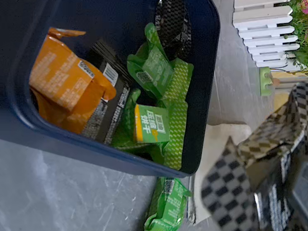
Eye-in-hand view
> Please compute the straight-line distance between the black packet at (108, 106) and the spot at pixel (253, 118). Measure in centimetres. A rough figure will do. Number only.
47
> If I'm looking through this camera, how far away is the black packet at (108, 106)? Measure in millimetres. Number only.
246
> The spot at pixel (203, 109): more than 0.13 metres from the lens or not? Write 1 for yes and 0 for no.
1
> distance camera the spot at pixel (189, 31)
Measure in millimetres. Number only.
335
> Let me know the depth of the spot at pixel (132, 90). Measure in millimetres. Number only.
280
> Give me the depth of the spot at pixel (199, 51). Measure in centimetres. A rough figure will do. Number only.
33
